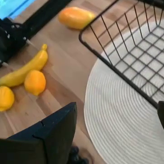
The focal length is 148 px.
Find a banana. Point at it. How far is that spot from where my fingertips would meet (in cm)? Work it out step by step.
Where the fingertips would meet: at (118, 107), depth ~ 10.9 cm
Banana: at (24, 70), depth ~ 40.4 cm
Ahead = object depth - fingertip depth = 40.4 - 10.9 = 29.5 cm
Right of the fingertips ~ -23.1 cm
Down from the fingertips ~ -5.1 cm
Straight-line distance = sqrt(ahead**2 + right**2 + down**2) = sqrt(29.5**2 + (-23.1)**2 + (-5.1)**2) = 37.8 cm
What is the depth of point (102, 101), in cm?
32.4
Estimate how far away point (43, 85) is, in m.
0.382
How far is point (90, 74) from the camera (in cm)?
36.8
